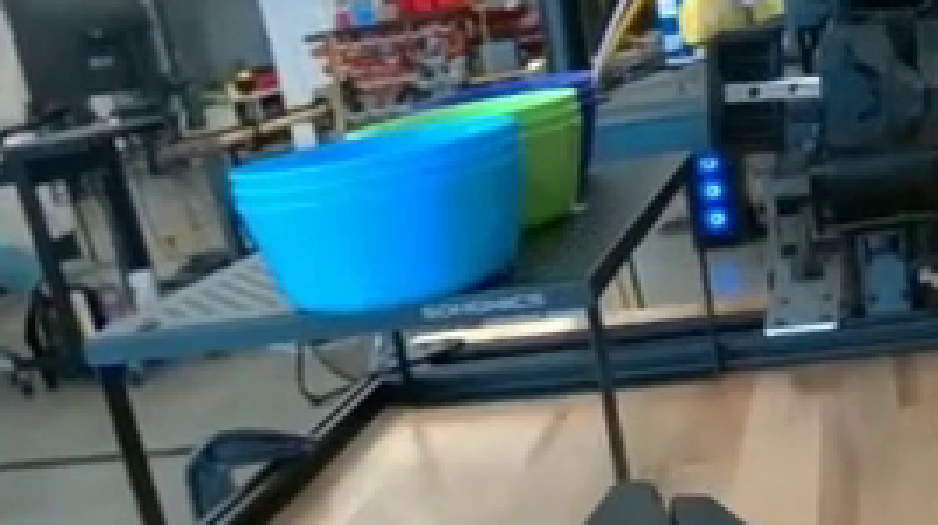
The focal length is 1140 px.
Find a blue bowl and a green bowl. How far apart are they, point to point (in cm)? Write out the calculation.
Blue bowl: pixel (376, 211), depth ≈ 42.8 cm
Green bowl: pixel (554, 127), depth ≈ 53.7 cm
Offset in the image plane ≈ 8.3 cm
Depth offset = 53.7 − 42.8 = 10.9 cm
Straight-line distance = √(offset in the image plane² + depth offset²) = √(8.3² + 10.9²) = 13.7 cm
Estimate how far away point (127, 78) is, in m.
4.30
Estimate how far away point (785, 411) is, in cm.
57.5
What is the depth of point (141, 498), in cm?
51.9
